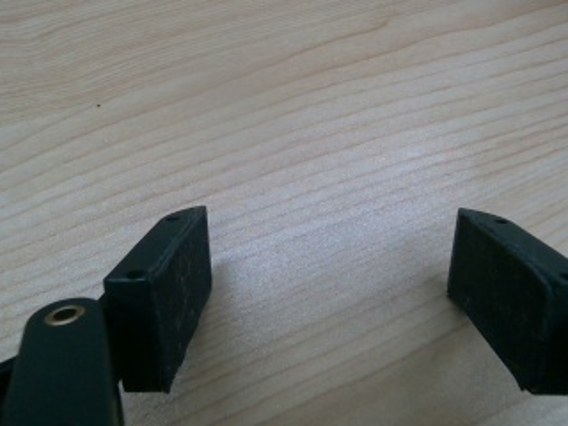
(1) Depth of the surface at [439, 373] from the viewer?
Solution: 3.7in
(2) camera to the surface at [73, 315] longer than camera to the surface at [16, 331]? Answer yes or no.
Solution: no
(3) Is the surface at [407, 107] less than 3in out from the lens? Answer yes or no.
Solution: no
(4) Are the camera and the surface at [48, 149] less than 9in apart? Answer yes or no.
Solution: yes
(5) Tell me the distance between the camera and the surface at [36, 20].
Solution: 6.6in
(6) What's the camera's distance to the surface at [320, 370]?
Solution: 3.7in
